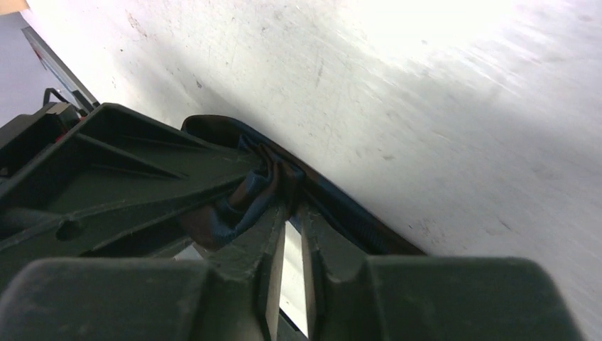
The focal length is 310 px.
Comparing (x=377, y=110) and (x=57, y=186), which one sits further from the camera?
(x=57, y=186)

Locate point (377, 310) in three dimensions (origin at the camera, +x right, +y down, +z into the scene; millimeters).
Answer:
(8, 14, 31)

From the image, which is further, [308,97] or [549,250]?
[308,97]

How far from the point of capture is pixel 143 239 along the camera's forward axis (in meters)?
0.130

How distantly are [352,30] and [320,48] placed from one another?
14mm

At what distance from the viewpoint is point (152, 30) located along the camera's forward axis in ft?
0.587

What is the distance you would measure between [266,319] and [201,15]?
125mm

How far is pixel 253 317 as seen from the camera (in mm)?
57

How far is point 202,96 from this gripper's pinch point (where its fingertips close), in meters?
0.085

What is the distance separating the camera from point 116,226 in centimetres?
11.7

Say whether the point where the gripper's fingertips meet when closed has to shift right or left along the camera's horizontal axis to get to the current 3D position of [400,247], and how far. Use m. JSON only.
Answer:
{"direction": "right", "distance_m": 0.042}

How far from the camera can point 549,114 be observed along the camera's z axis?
0.209 feet

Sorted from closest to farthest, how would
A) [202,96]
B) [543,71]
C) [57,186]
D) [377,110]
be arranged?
[543,71]
[377,110]
[57,186]
[202,96]

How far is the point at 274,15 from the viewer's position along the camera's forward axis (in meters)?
0.105

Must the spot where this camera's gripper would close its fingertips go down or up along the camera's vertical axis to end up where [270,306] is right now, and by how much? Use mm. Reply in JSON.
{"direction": "down", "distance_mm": 20}

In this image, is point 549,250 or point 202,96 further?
point 202,96

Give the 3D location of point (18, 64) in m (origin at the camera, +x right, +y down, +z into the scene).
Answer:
(-0.550, -0.208, 0.598)

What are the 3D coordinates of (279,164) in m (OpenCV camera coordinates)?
(-0.009, -0.003, 0.142)

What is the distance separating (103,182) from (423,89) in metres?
0.128

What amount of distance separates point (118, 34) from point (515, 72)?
0.250 meters

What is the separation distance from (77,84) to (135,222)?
1.658ft

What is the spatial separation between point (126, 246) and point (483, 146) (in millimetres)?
133

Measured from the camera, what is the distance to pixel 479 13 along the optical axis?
0.063 meters

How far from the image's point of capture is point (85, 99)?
503mm

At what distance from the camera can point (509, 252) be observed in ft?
0.290

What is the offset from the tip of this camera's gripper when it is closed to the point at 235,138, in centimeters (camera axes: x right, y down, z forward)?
(-3.0, -3.5, 1.2)

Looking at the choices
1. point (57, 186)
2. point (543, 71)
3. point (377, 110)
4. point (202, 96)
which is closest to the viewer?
point (543, 71)
